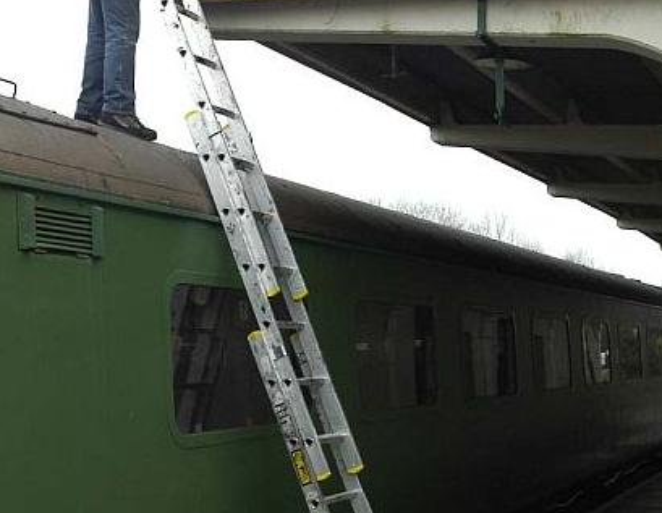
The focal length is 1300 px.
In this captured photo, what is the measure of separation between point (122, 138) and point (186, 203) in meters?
0.42

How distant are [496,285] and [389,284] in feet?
8.53

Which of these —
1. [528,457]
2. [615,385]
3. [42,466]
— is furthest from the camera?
[615,385]

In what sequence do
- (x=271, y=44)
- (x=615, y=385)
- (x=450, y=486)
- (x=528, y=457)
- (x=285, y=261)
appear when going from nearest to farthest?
(x=285, y=261) < (x=271, y=44) < (x=450, y=486) < (x=528, y=457) < (x=615, y=385)

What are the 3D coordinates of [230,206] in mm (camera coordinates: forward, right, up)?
(5955, -459, 230)

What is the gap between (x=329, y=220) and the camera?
298 inches

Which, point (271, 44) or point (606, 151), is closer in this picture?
point (271, 44)

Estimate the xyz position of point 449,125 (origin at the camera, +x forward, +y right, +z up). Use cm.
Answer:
(1061, 94, 105)

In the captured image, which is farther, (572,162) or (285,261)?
(572,162)

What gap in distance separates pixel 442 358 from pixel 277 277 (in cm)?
334

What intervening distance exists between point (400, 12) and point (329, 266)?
1.54m

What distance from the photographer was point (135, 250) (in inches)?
215

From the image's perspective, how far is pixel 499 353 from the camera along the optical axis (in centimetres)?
1077

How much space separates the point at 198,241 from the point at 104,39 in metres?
1.41

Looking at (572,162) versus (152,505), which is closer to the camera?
(152,505)

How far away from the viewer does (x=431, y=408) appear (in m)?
9.02

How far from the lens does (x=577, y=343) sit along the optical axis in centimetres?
1356

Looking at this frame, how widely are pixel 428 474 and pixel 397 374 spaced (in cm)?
86

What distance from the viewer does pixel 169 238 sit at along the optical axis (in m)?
5.74

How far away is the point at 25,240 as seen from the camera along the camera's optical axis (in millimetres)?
4720

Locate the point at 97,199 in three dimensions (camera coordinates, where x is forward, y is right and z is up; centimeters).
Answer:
(522, -94, 23)

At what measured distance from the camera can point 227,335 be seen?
20.7 feet

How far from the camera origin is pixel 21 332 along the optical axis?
15.3 ft
